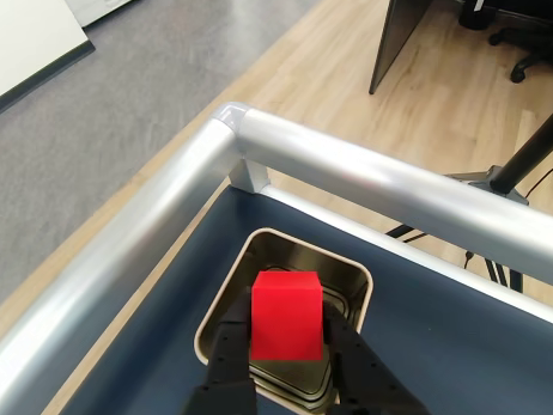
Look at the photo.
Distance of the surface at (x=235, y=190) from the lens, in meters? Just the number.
0.272
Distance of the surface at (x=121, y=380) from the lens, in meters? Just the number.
0.228
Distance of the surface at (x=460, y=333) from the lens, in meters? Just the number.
0.212
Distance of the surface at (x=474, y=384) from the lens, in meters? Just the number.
0.203
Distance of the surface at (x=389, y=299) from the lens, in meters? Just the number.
0.224
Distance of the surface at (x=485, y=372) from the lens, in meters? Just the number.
0.204
